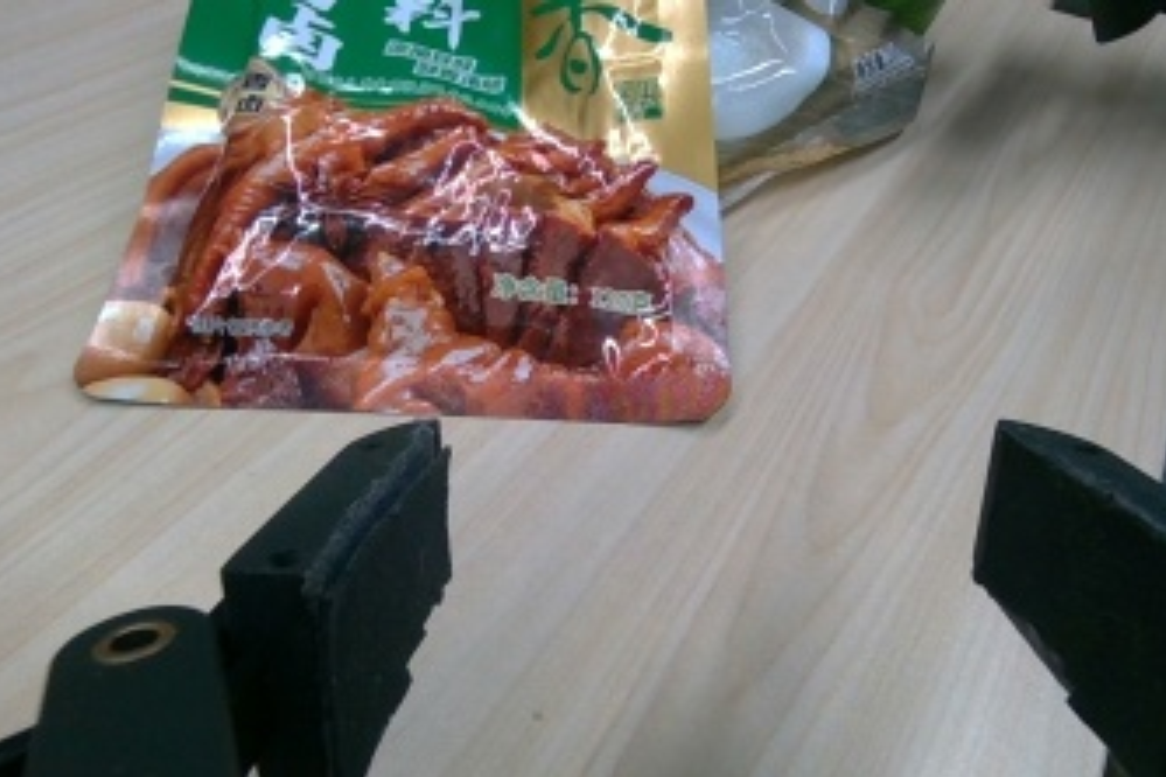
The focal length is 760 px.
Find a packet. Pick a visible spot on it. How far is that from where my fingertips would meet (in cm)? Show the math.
Where the fingertips would meet: at (712, 470), depth: about 11.4 cm
Packet: at (421, 246), depth: about 20.2 cm
Forward = object depth - fingertip depth = 20.2 - 11.4 = 8.8 cm
Right of the fingertips: about -7.0 cm
Down from the fingertips: about -5.4 cm
Distance = sqrt(forward^2 + right^2 + down^2) = sqrt(8.8^2 + (-7.0)^2 + (-5.4)^2) = 12.5 cm
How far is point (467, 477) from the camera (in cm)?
18.1
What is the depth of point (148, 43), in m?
0.291
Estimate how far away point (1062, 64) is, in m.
0.342
